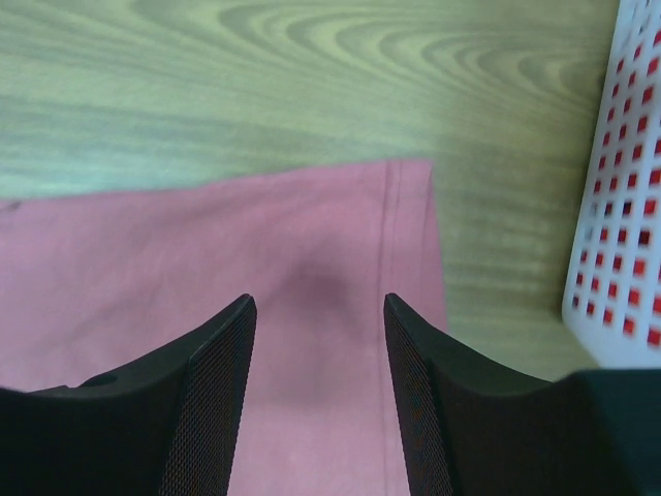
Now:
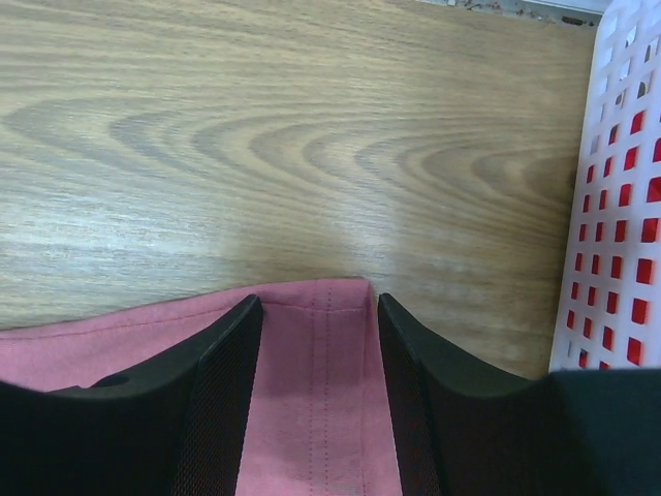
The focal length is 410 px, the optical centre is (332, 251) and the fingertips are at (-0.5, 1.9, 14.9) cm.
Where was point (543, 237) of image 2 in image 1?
[574, 129]
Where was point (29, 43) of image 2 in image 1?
out of view
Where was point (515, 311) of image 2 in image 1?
[547, 192]
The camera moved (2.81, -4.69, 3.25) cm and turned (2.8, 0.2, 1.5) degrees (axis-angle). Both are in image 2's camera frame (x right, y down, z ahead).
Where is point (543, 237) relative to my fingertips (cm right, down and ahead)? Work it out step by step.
Match in image 1: (574, 129)
Lens distortion: small
Without the rotation = (574, 129) rotated by (-2.8, -0.2, -1.5) degrees = (566, 145)
Shift in y = 145 - 237 = -92 px
Pixels from centre = 145 - 251 = -106 px
Depth = (focal length · move down - pixels from centre · move ahead) / shift = (410 · (-4.69) - (-106) · 3.25) / (-92) = (-1922.9 - (-344.5)) / (-92) = -1578.4 / (-92) = 17.2 cm
Right of the camera = (x - centre x) · depth / focal length = (543 - 332) · 17.2 / 410 = 8.9 cm
Down from the camera = (y - centre y) · depth / focal length = (237 - 251) · 17.2 / 410 = -0.6 cm
From the fingertips = (right, down, depth) - fingertips = (8.9, -0.6, 17.2) - (-0.5, 1.9, 14.9) = (9.4, -2.5, 2.3) cm
Would closing now pinch that exact spot? no
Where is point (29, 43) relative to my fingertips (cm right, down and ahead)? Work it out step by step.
Match in image 1: out of view, so can't triangulate
Depth by eye ≈ 14.2 cm
Right of the camera ≈ -10.7 cm
Down from the camera ≈ -7.3 cm
From the fingertips = (right, down, depth) - fingertips = (-10.7, -7.3, 14.2) - (-0.5, 1.9, 14.9) = (-10.2, -9.2, -0.7) cm
Would closing now pinch that exact spot? no
